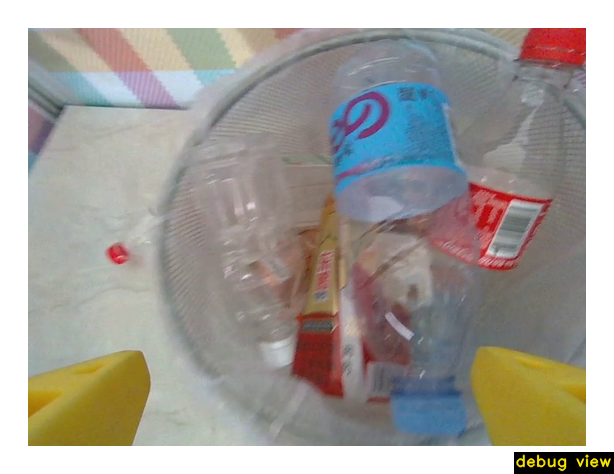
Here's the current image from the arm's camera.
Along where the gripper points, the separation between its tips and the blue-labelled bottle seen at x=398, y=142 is 3.8 inches.
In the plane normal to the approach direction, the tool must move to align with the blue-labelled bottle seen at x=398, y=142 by 1.7 inches to the right and 1.7 inches up.
